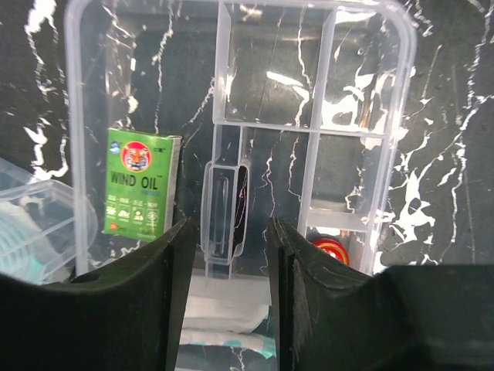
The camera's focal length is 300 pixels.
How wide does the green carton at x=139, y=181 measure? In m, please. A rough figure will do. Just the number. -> 0.03
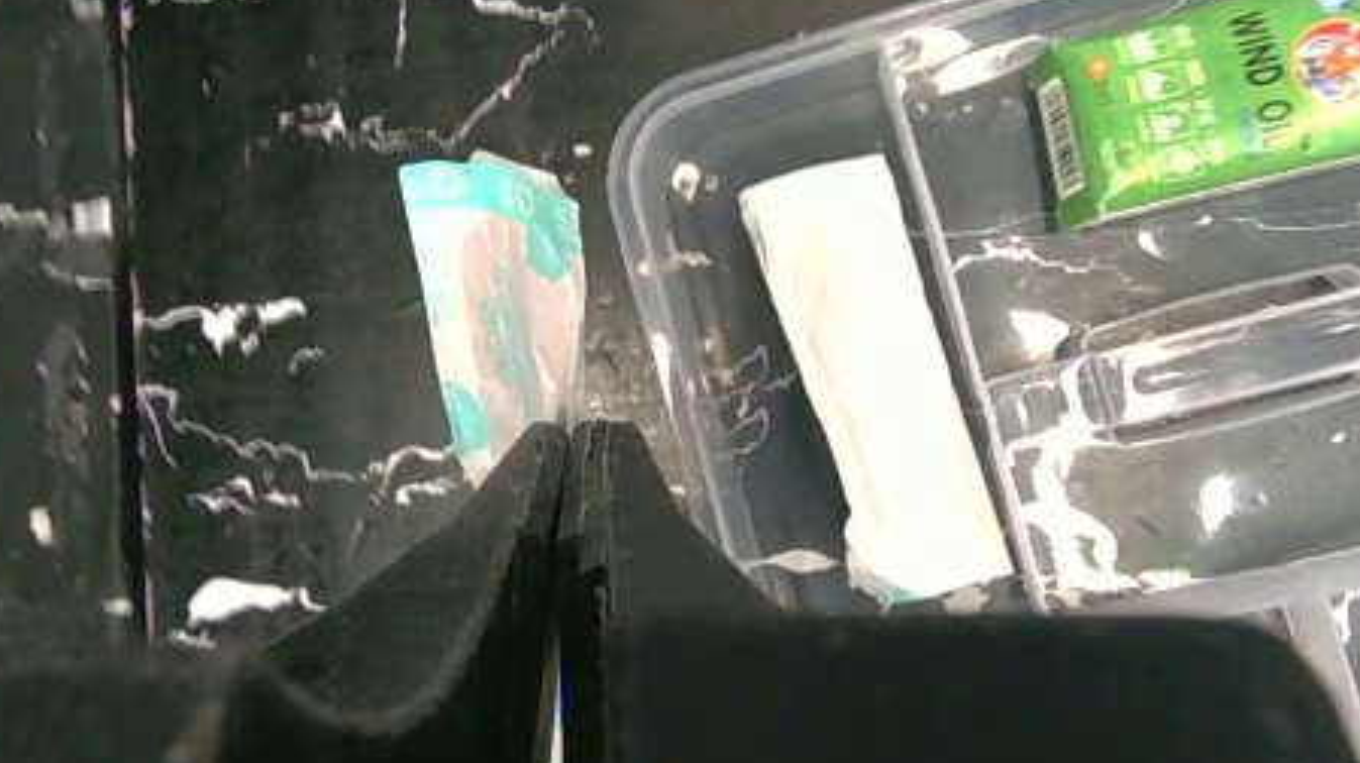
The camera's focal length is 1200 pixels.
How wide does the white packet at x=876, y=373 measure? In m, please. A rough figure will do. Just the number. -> 0.03
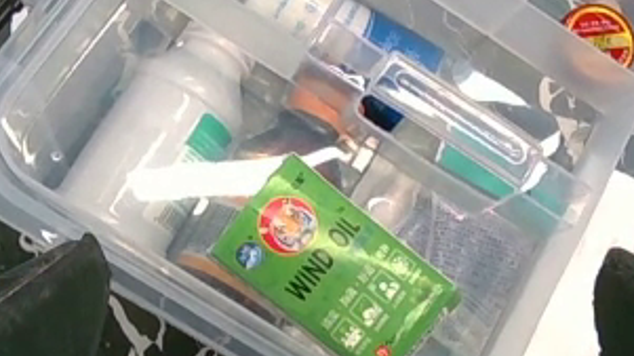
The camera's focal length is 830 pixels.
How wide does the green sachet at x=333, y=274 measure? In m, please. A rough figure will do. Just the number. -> 0.03
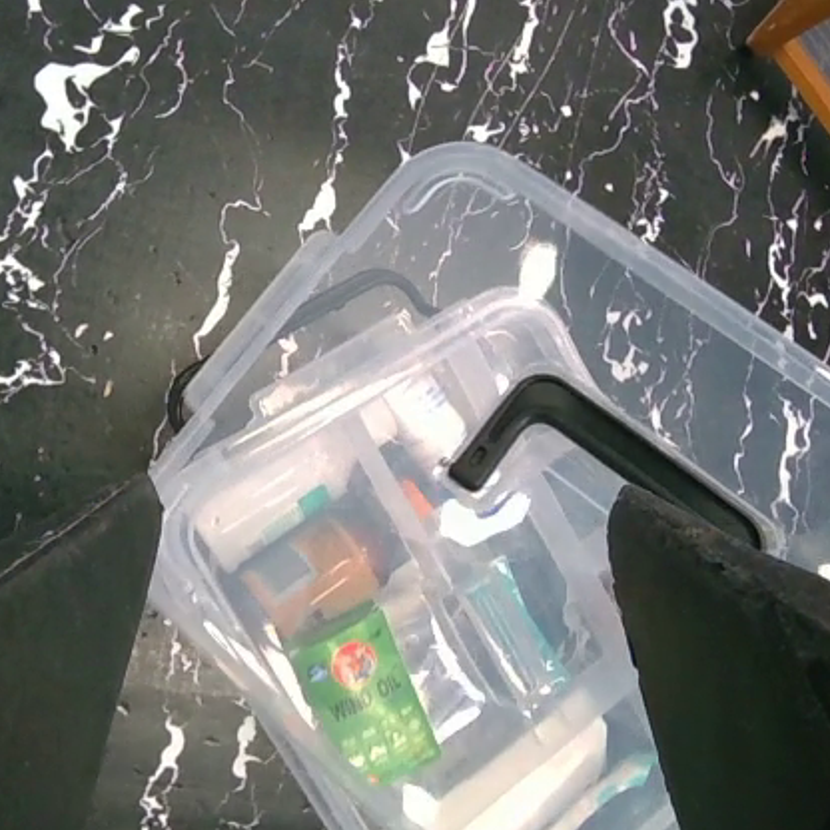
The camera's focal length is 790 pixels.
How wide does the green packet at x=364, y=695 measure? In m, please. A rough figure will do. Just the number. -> 0.03
